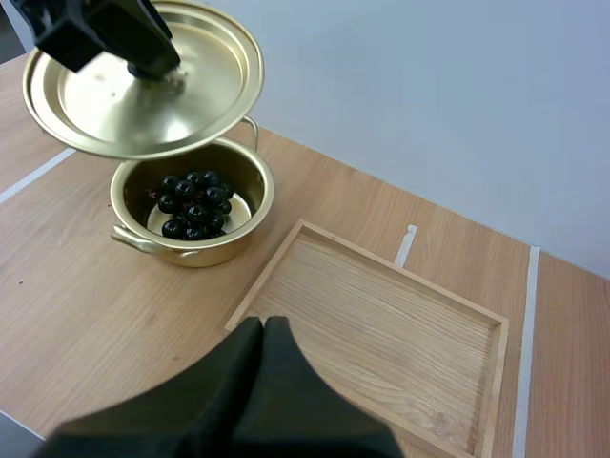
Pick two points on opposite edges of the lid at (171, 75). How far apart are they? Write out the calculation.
Real size ≈ 16.3 cm
Edge pixels: (43, 128), (254, 41)
Size in pixels = √((254 − 43)² + (128 − 41)²) = 228 px
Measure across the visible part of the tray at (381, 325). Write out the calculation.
Real size ≈ 25.7 cm
Edge pixels: (255, 283), (497, 402)
Size in pixels = √((497 − 255)² + (402 − 283)²) = 270 px
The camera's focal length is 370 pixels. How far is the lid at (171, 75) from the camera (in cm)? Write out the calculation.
Depth = focal length × real size / size in pixels = 370 × 16.3 / 228 = 26.5 cm
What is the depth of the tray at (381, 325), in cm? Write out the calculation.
Depth = focal length × real size / size in pixels = 370 × 25.7 / 270 = 35.2 cm
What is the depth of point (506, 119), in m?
0.398
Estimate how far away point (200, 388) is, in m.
0.067
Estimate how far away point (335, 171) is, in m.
0.531
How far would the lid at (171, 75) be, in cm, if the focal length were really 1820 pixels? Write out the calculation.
Depth = focal length × real size / size in pixels = 1820 × 16.3 / 228 = 130.1 cm
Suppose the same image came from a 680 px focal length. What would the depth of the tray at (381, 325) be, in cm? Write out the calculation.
Depth = focal length × real size / size in pixels = 680 × 25.7 / 270 = 64.7 cm
